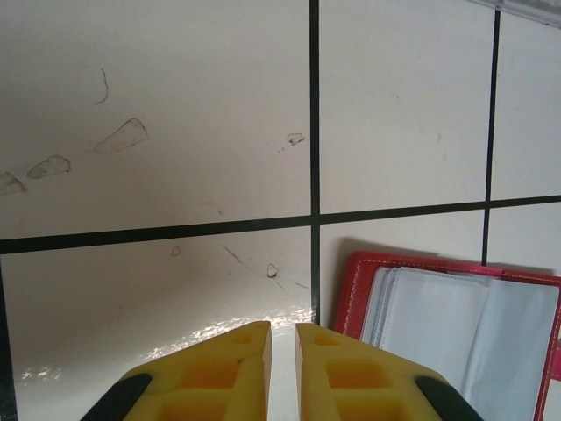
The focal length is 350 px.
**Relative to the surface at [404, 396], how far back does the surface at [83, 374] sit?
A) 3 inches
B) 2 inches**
B) 2 inches

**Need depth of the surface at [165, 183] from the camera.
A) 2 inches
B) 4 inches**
B) 4 inches

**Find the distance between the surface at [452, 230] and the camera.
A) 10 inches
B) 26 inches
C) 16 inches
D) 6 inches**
D) 6 inches

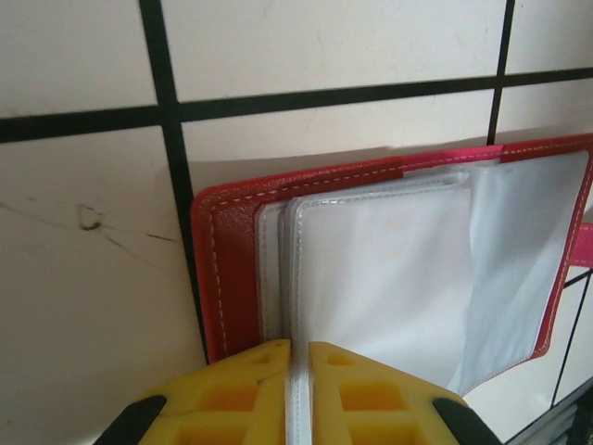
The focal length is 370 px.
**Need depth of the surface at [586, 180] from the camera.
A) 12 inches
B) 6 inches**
B) 6 inches

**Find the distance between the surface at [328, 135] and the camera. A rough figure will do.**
4 inches.

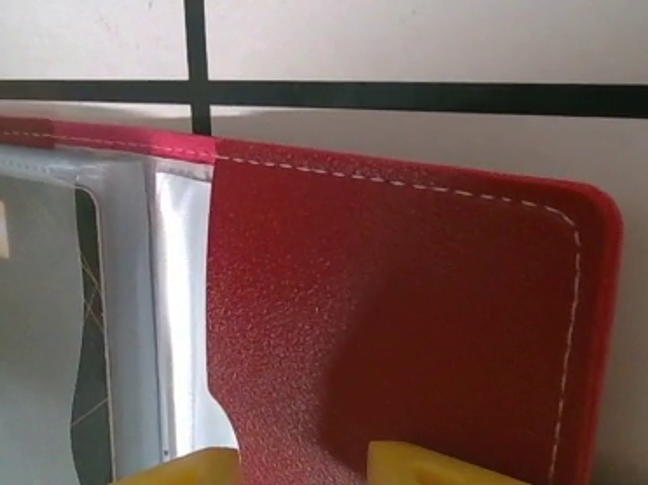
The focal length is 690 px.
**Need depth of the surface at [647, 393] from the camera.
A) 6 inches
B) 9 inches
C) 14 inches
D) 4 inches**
D) 4 inches

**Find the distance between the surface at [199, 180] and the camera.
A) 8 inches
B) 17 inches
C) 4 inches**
C) 4 inches

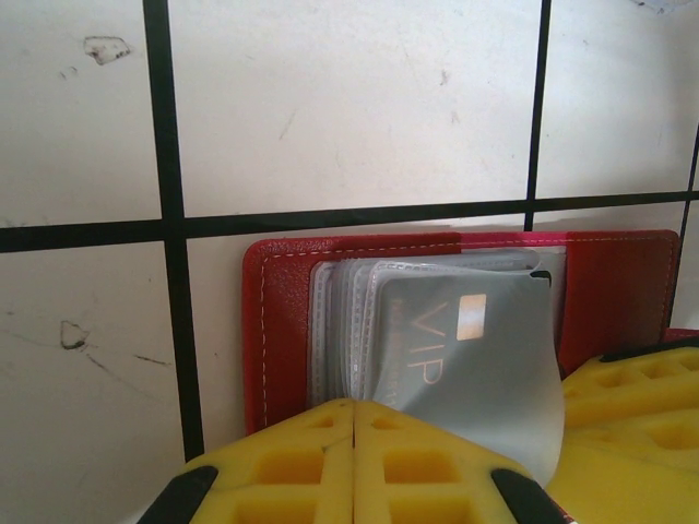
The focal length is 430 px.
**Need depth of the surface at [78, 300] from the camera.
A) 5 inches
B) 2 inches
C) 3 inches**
C) 3 inches

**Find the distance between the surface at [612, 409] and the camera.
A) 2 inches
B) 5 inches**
B) 5 inches

